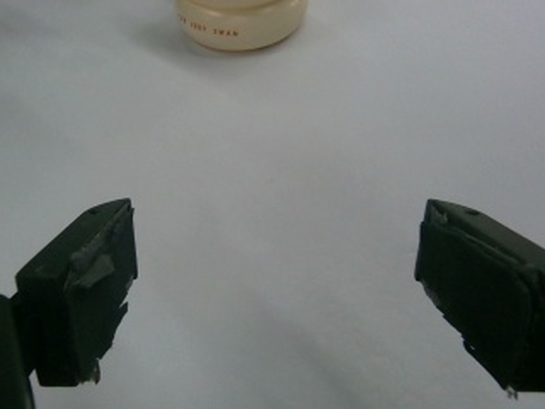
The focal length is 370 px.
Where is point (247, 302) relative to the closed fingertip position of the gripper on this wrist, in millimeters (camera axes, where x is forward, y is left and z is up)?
(53, 10, -38)

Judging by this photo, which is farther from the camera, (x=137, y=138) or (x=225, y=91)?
(x=225, y=91)

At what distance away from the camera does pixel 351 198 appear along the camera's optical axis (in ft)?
0.65

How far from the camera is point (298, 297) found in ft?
0.55

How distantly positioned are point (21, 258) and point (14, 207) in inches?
1.40

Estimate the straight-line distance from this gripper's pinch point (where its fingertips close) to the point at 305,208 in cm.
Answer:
8.4

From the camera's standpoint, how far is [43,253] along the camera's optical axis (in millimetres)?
68

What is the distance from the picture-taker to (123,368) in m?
0.15

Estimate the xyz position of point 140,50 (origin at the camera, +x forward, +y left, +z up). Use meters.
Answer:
(0.279, 0.103, 0.120)

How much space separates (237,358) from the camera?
15.2 cm

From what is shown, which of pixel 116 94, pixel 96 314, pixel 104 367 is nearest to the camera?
pixel 96 314

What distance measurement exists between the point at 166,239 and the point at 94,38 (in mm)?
207

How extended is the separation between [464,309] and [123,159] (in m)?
0.19

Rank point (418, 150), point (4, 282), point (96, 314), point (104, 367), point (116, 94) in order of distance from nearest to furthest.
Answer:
1. point (96, 314)
2. point (104, 367)
3. point (4, 282)
4. point (418, 150)
5. point (116, 94)

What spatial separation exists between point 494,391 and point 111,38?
1.081 ft

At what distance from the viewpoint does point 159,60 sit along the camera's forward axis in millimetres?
271

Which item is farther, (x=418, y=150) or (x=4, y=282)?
(x=418, y=150)

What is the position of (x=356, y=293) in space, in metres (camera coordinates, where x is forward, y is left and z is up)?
(0.169, -0.037, -0.040)

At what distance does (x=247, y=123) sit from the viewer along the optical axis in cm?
23.0

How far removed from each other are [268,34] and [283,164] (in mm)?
109

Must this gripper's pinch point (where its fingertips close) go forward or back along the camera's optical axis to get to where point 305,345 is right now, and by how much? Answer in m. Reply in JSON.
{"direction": "forward", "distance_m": 0.043}

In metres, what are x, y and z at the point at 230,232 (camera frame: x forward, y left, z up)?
(0.186, 0.021, -0.014)

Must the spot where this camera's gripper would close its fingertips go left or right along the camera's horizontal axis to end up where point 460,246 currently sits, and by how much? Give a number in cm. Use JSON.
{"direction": "right", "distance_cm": 4.1}

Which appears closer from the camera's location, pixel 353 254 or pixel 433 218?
pixel 433 218

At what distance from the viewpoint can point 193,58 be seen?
272 millimetres

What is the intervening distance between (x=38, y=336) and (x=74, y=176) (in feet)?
0.54

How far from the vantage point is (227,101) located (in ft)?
0.80
